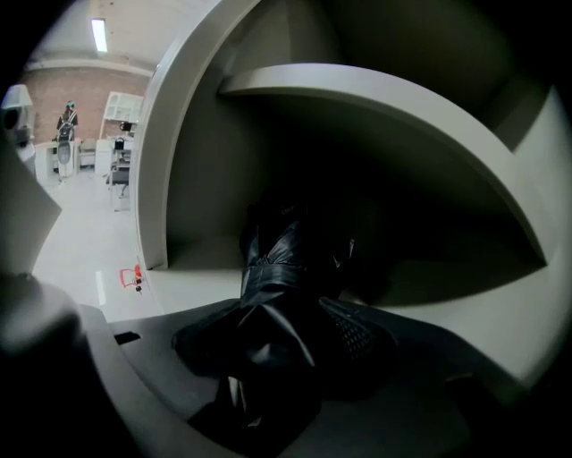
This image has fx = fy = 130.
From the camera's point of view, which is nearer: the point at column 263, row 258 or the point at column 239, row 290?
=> point at column 263, row 258
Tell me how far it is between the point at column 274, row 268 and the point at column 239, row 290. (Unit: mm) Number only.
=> 86
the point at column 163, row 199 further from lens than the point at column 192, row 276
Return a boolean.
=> false
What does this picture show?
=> It shows a close, fisheye view of a shiny black object in front of a shadowed, pale shelf unit, with a bright room visible to the left.
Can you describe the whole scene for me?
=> A wide, distorted view looks into a pale shelf or cabinet with dark, shadowed compartments, with a shiny black object in front of it at the centre. Dark gripper parts fill the bottom of the view. On the left, a bright room with a pale floor, a ceiling light, a brownish wall and some white furniture can be seen.
